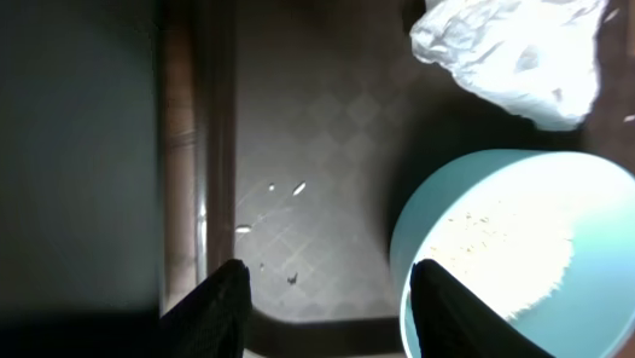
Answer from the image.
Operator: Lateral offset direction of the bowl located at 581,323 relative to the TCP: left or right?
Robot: Right
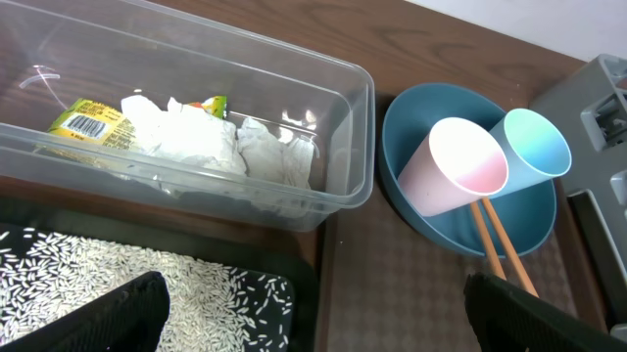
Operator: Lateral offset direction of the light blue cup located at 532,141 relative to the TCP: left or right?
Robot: Right
